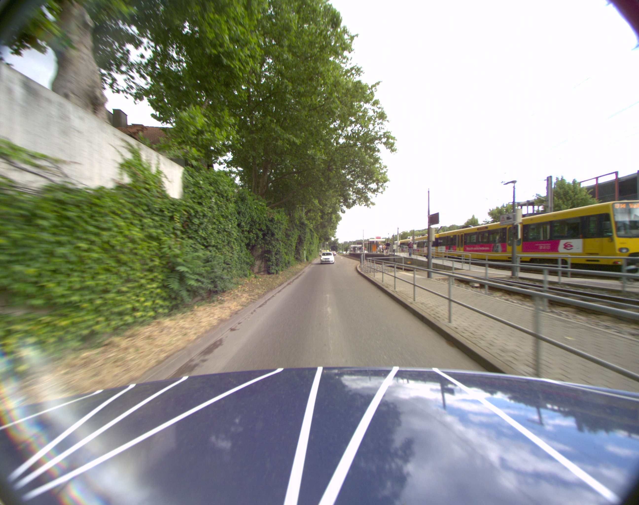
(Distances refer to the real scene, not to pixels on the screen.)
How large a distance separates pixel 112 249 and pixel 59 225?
2.32ft

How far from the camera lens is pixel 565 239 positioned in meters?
13.2

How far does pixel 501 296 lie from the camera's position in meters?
7.13

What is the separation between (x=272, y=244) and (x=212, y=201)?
638cm

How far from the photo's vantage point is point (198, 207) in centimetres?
560

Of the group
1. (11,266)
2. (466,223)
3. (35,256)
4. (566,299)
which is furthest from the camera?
(466,223)

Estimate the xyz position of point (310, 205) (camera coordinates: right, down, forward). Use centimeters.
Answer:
(-92, -464, 2118)

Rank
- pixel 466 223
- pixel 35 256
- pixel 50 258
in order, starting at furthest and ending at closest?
pixel 466 223 > pixel 50 258 > pixel 35 256

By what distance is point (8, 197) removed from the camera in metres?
2.52

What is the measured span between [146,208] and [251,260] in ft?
24.1

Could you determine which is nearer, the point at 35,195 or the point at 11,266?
the point at 11,266

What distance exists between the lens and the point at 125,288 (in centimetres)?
393

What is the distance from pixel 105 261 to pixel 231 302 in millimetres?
3690

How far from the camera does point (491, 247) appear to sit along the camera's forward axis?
18781 millimetres

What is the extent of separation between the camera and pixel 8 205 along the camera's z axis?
251 cm

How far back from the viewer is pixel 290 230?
15.9m

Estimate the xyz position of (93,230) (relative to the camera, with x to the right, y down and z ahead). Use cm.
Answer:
(-331, -36, 327)

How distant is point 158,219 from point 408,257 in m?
23.0

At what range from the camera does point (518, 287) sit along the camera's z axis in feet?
27.1

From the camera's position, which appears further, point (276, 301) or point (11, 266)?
point (276, 301)

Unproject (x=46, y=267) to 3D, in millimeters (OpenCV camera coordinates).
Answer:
(-3367, 151, 2754)

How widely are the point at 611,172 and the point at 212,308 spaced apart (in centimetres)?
5289

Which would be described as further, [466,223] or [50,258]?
[466,223]
